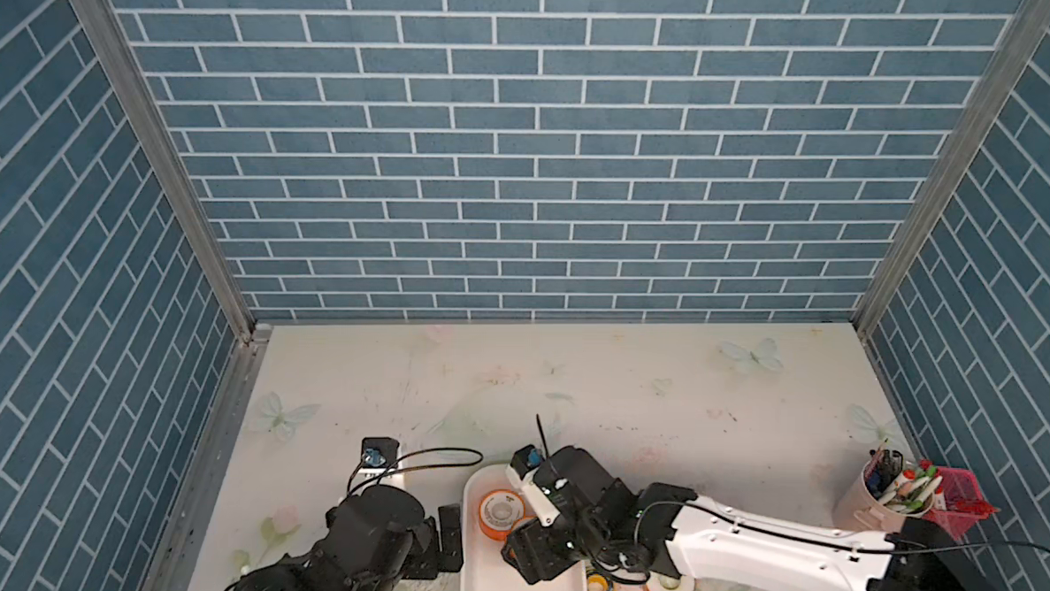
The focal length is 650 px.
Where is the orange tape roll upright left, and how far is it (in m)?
(496, 523), 0.941 m
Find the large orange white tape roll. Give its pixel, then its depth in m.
(666, 589), 0.889 m
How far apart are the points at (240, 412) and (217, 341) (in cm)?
17.5
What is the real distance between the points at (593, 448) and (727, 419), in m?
0.241
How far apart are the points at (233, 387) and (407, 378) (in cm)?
32.3
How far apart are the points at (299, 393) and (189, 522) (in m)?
0.266
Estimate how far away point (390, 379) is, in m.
1.148
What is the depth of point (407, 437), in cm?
107.5
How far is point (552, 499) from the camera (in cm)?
67.2
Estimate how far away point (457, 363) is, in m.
1.177
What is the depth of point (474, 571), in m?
0.919
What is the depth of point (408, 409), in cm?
111.1
